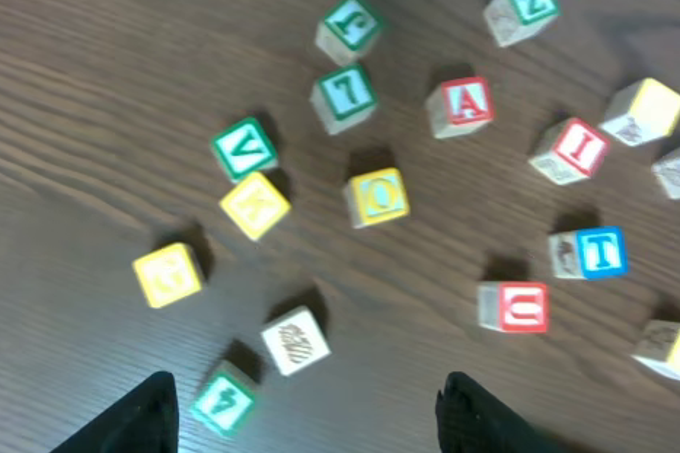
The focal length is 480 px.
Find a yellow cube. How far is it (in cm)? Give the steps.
Pixel: (644, 108)
Endpoints: (613, 96), (672, 130)
Span in pixels = √((672 − 613)² + (130 − 96)²) = 68 px
Actual span ≈ 4.4 cm
Distance from the camera = focal length × actual span ÷ span in pixels = 480 × 4.4 ÷ 68 = 31.1 cm
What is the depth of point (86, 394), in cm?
29.4
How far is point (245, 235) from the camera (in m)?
0.309
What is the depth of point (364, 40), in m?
0.296
